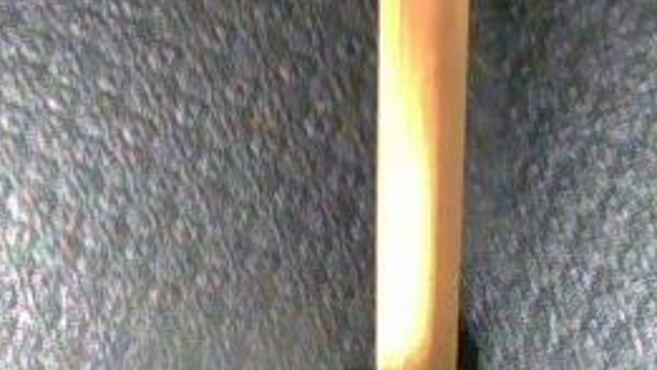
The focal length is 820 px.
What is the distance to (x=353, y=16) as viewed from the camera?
9.0 cm

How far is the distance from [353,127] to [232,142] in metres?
0.01

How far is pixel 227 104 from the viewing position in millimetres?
97

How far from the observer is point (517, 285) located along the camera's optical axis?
0.323 feet

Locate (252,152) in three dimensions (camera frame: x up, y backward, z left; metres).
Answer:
(0.004, -0.099, 0.009)

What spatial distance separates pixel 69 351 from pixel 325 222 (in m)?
0.04

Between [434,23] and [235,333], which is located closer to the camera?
[434,23]

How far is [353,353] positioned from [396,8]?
0.05m

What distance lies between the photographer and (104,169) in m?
0.10

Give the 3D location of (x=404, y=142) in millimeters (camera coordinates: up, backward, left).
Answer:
(4, -80, -8)

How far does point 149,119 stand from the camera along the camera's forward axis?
0.10 metres

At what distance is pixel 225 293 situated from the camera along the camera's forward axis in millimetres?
106

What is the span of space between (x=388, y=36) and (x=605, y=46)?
0.03 m

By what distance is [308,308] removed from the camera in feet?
0.34

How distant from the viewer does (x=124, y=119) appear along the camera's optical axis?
0.10 m

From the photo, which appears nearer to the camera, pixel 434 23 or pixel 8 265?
pixel 434 23

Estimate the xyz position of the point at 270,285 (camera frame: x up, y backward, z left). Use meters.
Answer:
(-0.012, -0.104, 0.007)

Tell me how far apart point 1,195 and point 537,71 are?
68 millimetres

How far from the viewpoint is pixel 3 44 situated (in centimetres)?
9.9
